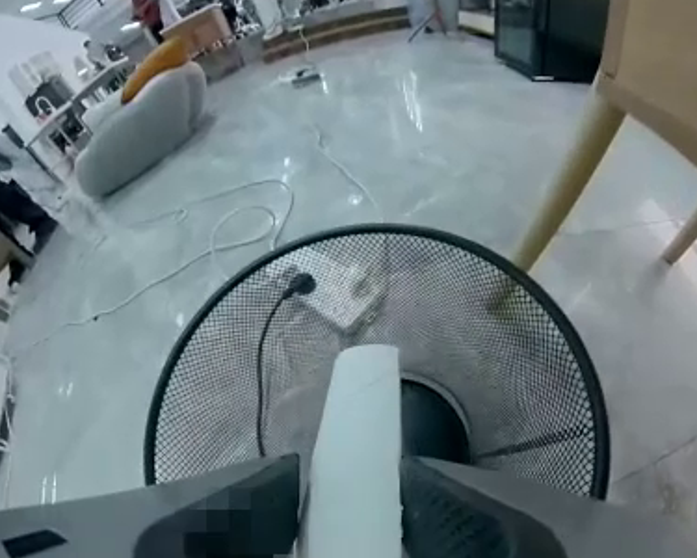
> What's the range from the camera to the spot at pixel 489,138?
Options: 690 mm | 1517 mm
690 mm
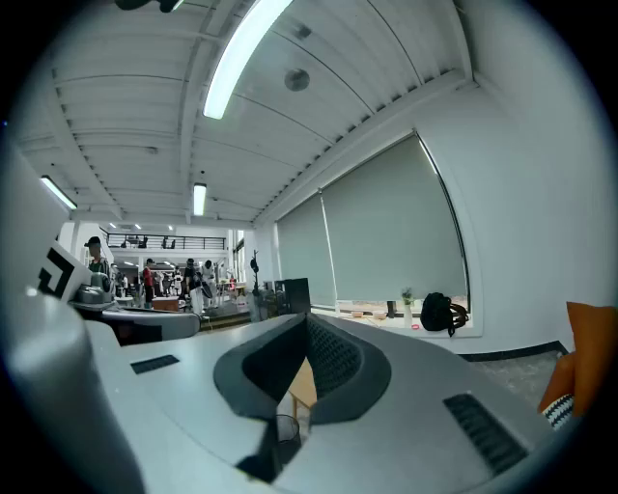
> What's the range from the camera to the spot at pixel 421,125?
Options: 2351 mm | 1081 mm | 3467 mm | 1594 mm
1081 mm
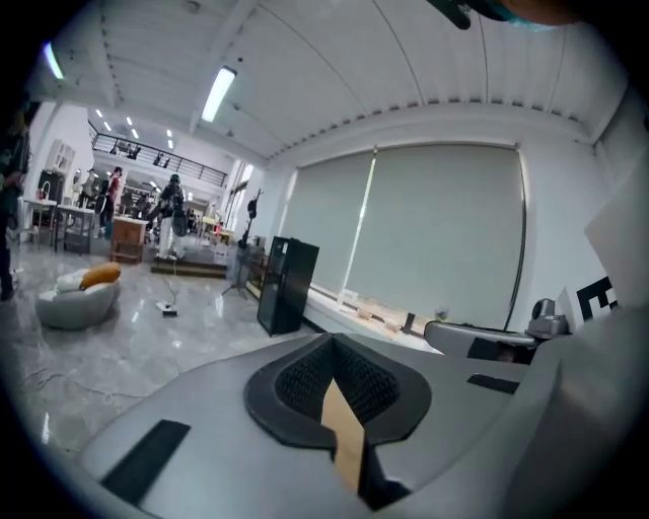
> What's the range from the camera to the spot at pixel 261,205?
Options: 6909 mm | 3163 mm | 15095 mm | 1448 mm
3163 mm
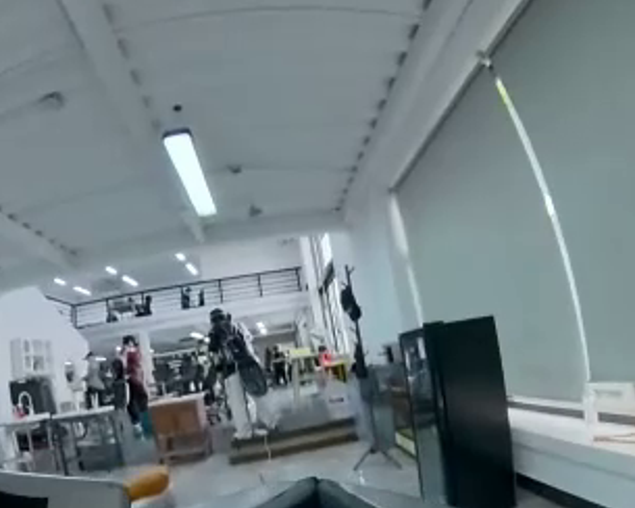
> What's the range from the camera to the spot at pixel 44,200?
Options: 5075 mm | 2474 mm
2474 mm
